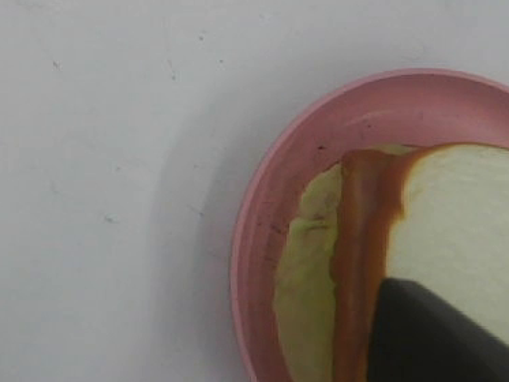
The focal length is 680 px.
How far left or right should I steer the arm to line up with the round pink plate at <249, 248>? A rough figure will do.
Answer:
It's 40mm to the right.
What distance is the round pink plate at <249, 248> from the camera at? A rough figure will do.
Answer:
Looks like 319mm.
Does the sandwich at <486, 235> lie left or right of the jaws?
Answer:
I'd say right.
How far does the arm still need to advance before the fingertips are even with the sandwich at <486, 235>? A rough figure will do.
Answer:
164mm ahead.
